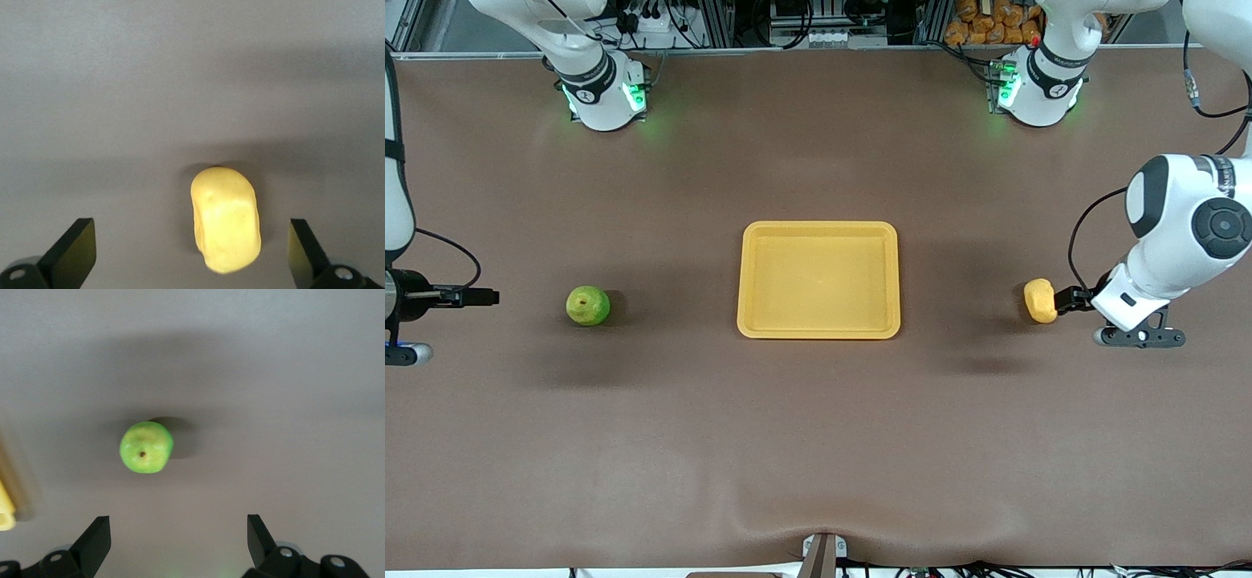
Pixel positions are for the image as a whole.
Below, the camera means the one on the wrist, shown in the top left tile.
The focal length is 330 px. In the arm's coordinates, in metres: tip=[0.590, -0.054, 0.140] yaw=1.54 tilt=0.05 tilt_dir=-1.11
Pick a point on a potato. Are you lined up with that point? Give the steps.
Potato: pixel (227, 220)
Where the gripper would land: (203, 192)
Gap right in the picture ≈ 0.017 m
Gap up in the picture ≈ -0.018 m
Picture right, in the arm's axes = (cos(yaw), sin(yaw)) = (cos(1.54), sin(1.54)) = (0.031, 1.000)
Picture up, in the arm's axes = (-sin(yaw), cos(yaw)) = (-1.000, 0.031)
Move = gap right · picture right + gap up · picture up = 0.017 · (0.031, 1.000) + (-0.018) · (-1.000, 0.031) = (0.019, 0.016) m
New position = tip + move = (0.590, -0.054) + (0.019, 0.016) = (0.609, -0.038) m
Length of the move = √(0.019² + 0.016²) = 0.025 m
Lined up (within 0.02 m)? 0.025 ≥ 0.02, so no
